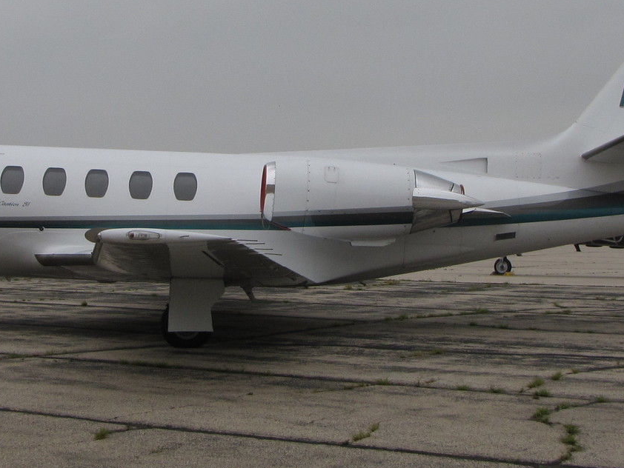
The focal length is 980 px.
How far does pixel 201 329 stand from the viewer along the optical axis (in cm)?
1308

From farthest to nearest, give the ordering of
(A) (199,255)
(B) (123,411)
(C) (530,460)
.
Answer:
(A) (199,255) → (B) (123,411) → (C) (530,460)

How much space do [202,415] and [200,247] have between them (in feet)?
9.56

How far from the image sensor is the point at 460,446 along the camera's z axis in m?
8.10

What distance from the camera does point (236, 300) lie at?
2046 centimetres

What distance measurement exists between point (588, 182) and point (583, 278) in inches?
602

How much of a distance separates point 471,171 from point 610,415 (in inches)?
272

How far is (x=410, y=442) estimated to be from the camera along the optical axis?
8.22 meters

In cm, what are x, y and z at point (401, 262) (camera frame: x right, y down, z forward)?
(131, 41, 1474)

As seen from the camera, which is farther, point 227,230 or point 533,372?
point 227,230

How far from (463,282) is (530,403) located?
1810 cm

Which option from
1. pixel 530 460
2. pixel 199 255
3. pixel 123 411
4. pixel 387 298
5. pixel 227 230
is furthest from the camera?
pixel 387 298

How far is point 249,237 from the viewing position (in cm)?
1431

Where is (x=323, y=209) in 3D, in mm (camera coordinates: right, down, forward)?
(152, -350, 13871)

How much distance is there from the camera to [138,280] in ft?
44.2

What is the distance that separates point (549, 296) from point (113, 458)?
1729cm

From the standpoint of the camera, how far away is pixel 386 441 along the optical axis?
8.23m

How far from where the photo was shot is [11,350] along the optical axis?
12.9 m

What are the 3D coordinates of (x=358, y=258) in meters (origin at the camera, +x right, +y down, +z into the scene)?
(0.66, 0.33, 14.37)

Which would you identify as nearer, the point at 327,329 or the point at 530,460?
the point at 530,460

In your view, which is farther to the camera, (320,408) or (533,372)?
(533,372)

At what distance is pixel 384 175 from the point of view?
1402 cm

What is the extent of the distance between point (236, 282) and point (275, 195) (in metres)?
1.34
